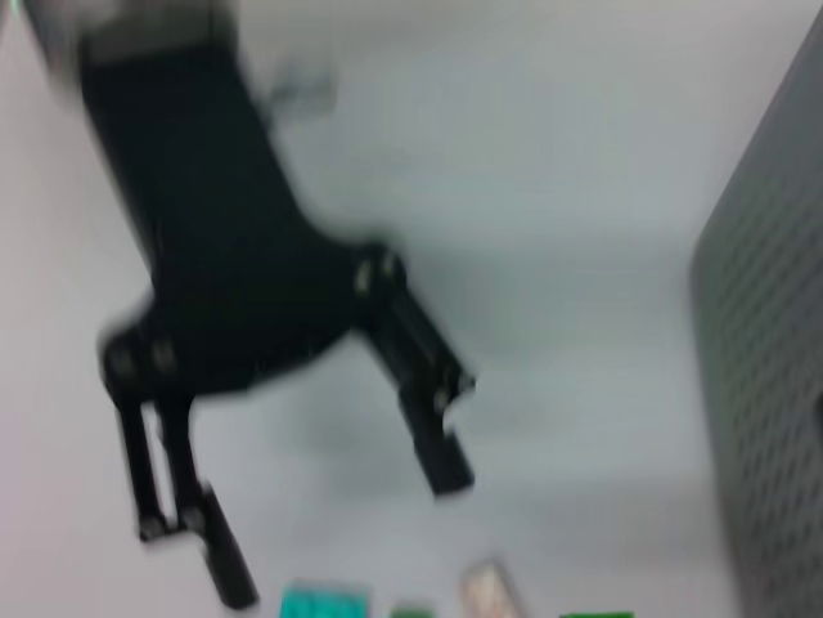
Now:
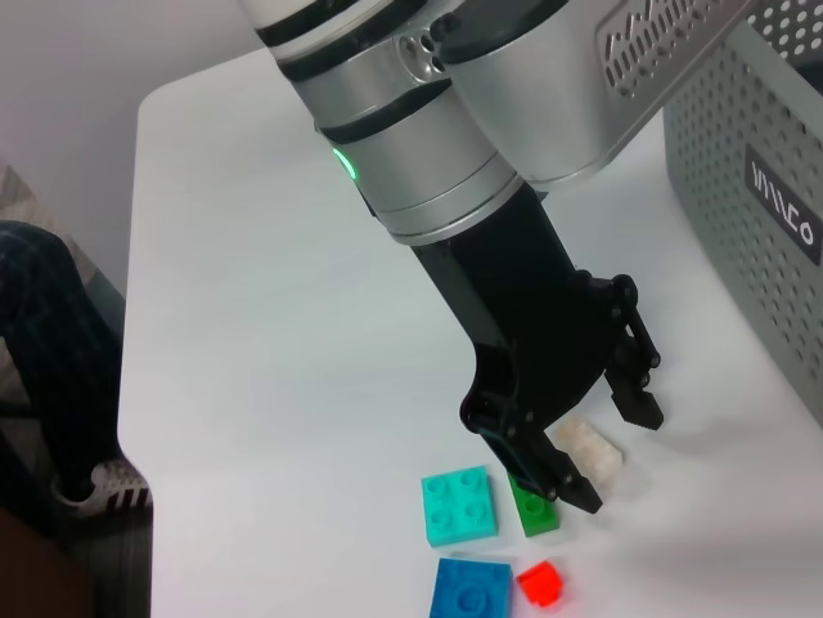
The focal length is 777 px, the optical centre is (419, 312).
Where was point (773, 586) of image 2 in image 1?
out of view
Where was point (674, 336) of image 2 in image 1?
[653, 456]
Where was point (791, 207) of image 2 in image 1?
out of view
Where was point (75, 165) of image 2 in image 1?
out of view
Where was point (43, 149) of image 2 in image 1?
out of view
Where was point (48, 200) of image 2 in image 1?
out of view
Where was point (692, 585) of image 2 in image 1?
out of view
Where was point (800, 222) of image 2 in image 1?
out of view
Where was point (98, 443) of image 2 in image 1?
out of view
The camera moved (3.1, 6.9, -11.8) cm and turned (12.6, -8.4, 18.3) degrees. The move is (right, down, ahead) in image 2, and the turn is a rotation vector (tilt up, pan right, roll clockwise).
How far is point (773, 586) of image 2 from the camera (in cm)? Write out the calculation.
Match in image 1: out of view, so can't triangulate
Depth by eye ≈ 30.8 cm
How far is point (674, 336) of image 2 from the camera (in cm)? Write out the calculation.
Match in image 1: (653, 456)
Lens distortion: small
With the camera's turn undone = (653, 456) rotated by (-12.6, 8.4, -18.3) degrees = (869, 543)
Disparity in y = 543 - 336 = 207 px
Pixels from centre = 543 - 312 = 231 px
Depth = (focal length * move down - pixels from centre * move ahead) / disparity = (777 * 6.9 - 231 * (-11.8)) / 207 = (5361.3 - (-2725.8)) / 207 = 8087.1 / 207 = 39.1 cm
